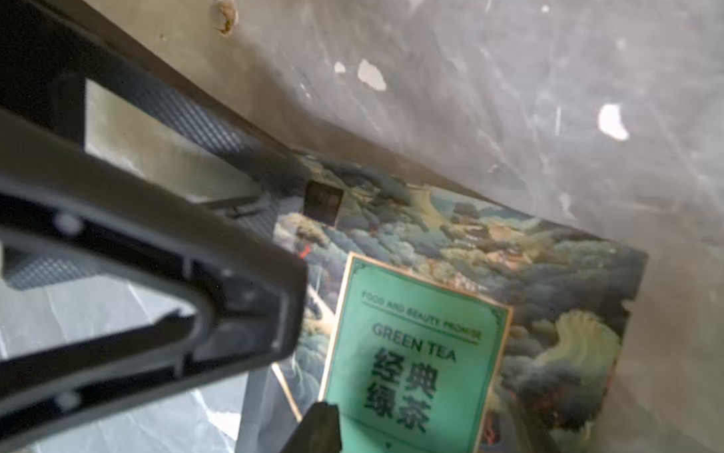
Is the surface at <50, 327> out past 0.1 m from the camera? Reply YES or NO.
YES
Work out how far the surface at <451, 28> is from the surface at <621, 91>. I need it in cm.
3.7 cm
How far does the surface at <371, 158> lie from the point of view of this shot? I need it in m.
0.109 m
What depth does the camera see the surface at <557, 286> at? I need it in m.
0.089 m
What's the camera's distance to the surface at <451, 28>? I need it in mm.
93 mm
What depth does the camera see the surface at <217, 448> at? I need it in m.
0.155 m
